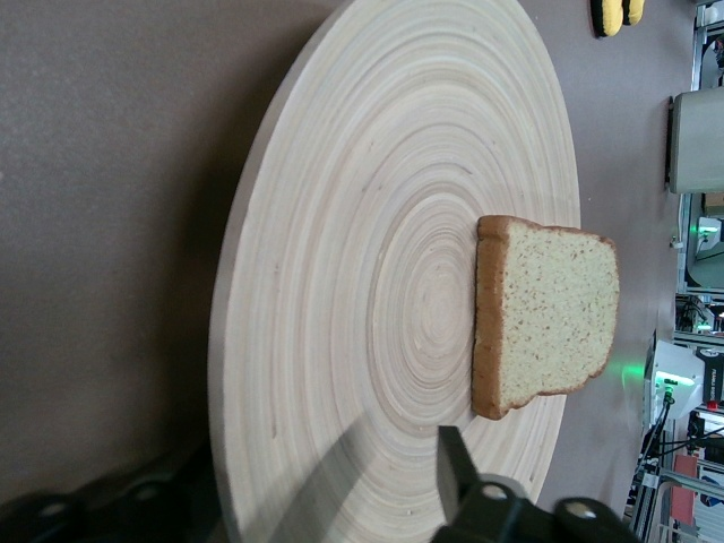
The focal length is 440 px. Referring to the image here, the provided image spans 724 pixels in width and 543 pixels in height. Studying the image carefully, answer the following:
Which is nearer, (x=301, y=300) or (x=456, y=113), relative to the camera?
(x=301, y=300)

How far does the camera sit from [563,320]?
0.913ft

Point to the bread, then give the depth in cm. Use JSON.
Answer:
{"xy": [549, 311], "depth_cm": 26.9}

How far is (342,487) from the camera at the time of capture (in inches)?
6.29

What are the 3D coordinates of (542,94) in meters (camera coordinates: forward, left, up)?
(0.254, -0.103, 0.106)

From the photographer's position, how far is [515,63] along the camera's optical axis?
0.744 ft

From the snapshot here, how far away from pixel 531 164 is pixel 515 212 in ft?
0.10

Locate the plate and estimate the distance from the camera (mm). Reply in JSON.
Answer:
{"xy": [373, 250], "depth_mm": 175}

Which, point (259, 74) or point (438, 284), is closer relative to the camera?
point (259, 74)

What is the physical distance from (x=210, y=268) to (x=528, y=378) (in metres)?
0.20

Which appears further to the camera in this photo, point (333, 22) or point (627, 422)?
point (627, 422)

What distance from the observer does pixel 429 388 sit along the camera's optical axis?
222mm

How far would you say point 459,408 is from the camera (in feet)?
0.81

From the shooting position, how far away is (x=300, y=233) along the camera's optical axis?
0.413ft

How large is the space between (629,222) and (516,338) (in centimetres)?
60.9

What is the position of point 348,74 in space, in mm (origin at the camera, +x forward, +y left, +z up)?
(131, 5, 61)

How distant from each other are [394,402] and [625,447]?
0.88 meters

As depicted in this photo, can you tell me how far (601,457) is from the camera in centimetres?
66.3

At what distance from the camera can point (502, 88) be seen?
0.751 feet
